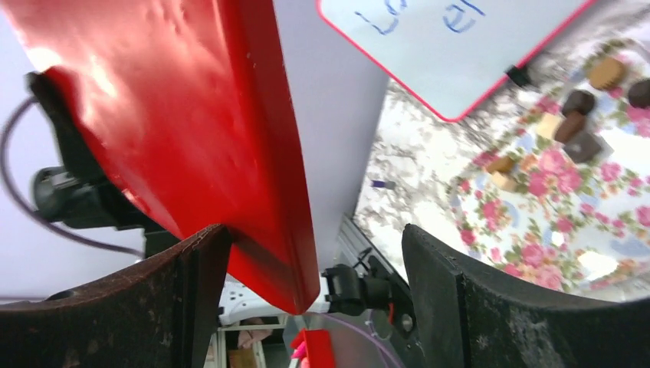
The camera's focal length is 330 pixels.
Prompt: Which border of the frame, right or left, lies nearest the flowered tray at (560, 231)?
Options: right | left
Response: right

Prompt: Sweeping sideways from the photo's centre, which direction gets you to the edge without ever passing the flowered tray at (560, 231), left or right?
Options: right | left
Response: left

